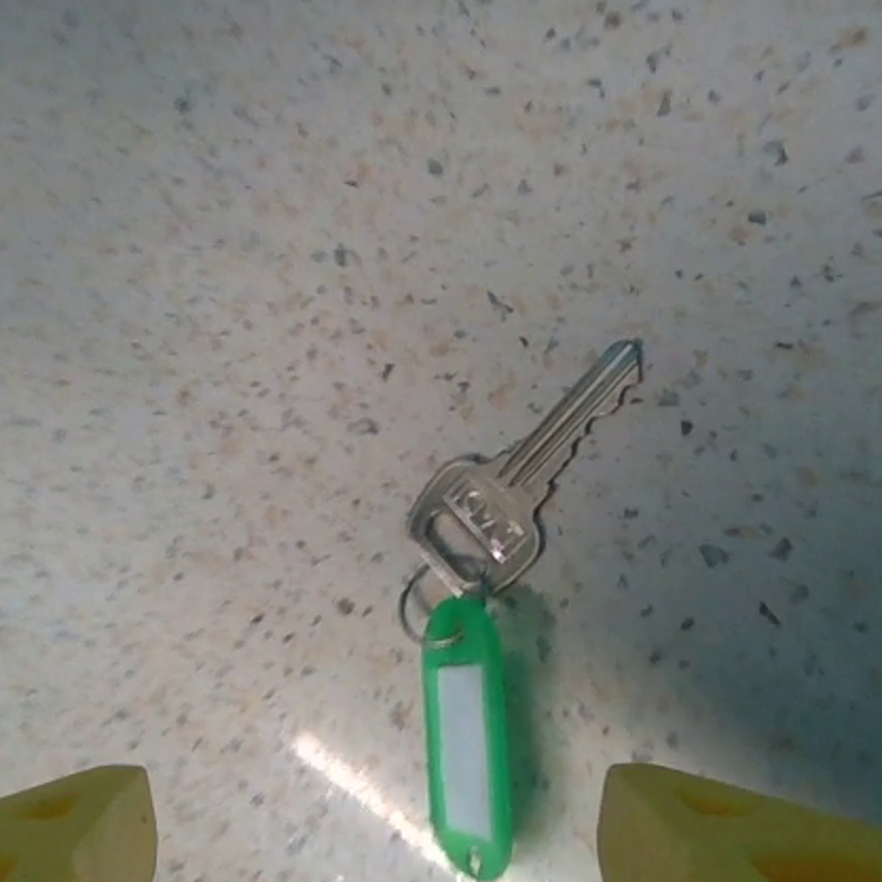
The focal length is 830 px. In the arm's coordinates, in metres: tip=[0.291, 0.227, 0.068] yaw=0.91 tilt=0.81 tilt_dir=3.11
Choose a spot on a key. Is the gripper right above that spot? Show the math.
Key: pixel (525, 476)
Going straight down, the gripper lands at: (553, 746)
Error right in the picture ≈ -0.002 m
Error up in the picture ≈ 0.047 m
Picture right, in the arm's axes = (cos(yaw), sin(yaw)) = (cos(0.91), sin(0.91)) = (0.614, 0.790)
Picture up, in the arm's axes = (-sin(yaw), cos(yaw)) = (-0.790, 0.614)
Move = error right × picture right + error up × picture up = -0.002 × (0.614, 0.790) + 0.047 × (-0.790, 0.614) = (-0.038, 0.027) m
Goal = tip + move = (0.291, 0.227) + (-0.038, 0.027) = (0.253, 0.254) m
Distance to move = √((-0.038)² + 0.027²) = 0.047 m
Lined up (within 0.02 m)? 0.047 ≥ 0.02, so no
